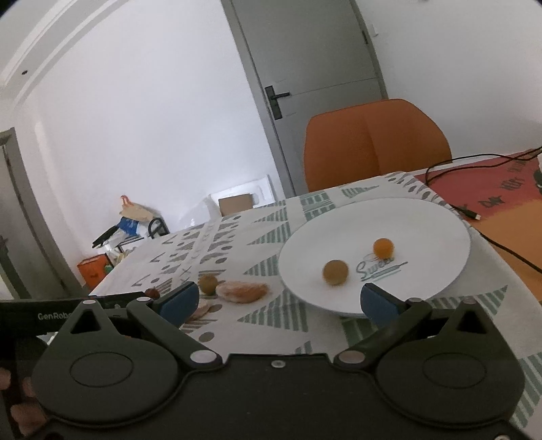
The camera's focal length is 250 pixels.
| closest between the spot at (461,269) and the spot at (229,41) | The spot at (461,269) |
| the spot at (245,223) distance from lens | 48 cm |
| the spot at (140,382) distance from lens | 4 cm |
